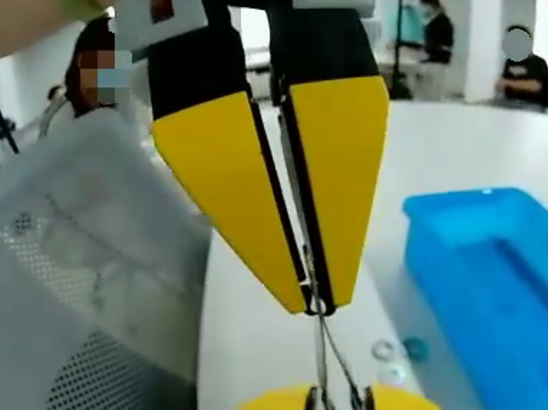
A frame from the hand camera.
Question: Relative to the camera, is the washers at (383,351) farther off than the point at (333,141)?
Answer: Yes.

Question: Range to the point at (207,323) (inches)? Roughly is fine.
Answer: 8 inches.

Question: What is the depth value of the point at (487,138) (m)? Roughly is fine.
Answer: 0.46 meters.

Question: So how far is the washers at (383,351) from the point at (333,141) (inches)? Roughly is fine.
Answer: 6 inches.

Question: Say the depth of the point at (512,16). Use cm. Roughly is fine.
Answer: 221 centimeters.

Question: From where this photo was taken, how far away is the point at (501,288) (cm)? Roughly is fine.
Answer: 17 centimeters.

